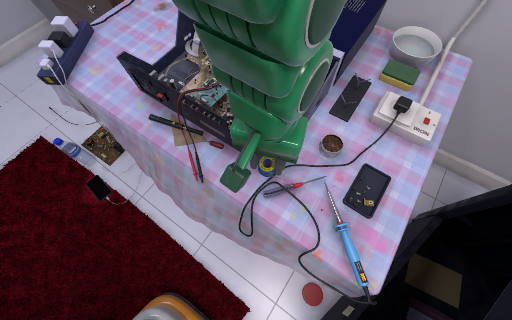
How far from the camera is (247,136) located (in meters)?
0.28

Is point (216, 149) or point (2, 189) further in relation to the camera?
point (2, 189)

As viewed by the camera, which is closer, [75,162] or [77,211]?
[77,211]

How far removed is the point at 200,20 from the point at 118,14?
1017mm

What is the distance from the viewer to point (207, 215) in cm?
64.3

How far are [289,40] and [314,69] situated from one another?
6.8cm

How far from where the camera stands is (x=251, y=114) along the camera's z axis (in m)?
0.22

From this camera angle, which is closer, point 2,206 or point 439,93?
point 439,93

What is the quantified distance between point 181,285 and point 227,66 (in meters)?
1.04

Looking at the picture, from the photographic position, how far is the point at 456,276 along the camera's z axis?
901 mm

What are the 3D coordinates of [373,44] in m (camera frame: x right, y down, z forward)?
(0.400, -0.393, 0.753)

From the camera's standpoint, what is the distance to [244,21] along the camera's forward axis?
112mm

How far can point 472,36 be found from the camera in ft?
2.30

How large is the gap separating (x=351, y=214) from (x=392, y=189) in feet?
0.41

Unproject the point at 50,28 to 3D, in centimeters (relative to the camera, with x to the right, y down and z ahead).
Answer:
(-157.1, -100.5, 169.1)

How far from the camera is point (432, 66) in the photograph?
70.2 centimetres

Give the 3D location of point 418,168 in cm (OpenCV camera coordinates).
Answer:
(41.0, 2.1, 55.8)

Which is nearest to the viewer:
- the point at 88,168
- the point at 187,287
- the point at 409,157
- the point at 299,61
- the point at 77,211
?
the point at 299,61

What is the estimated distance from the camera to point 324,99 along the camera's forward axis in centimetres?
66.1

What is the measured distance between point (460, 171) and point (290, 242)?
1.12 m

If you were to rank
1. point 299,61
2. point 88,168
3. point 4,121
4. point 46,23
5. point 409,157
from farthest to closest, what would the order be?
point 46,23
point 4,121
point 88,168
point 409,157
point 299,61

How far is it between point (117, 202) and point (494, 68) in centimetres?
161.9

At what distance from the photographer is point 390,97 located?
60.2 cm
